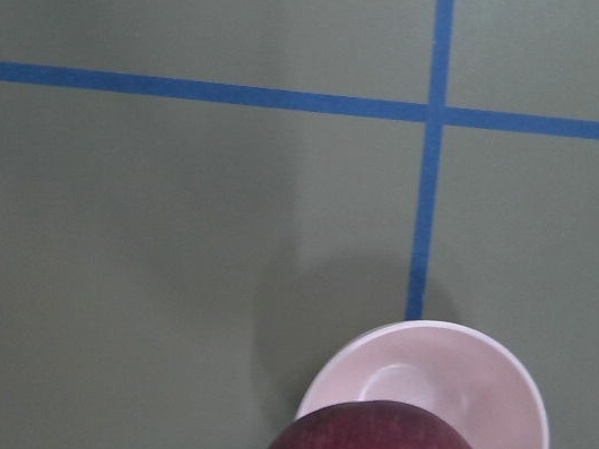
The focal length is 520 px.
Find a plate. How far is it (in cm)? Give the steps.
Pixel: (444, 368)
Endpoints: (338, 352), (548, 444)
Size in the image = √((548 − 338)² + (444 − 352)²) = 229 px
Physical size ≈ 11.2 cm
Distance from the camera = focal length × physical size ÷ size in the image = 520 × 11.2 ÷ 229 = 25.4 cm
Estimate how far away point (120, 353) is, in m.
0.283
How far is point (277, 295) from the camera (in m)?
0.288
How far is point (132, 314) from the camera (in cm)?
28.2
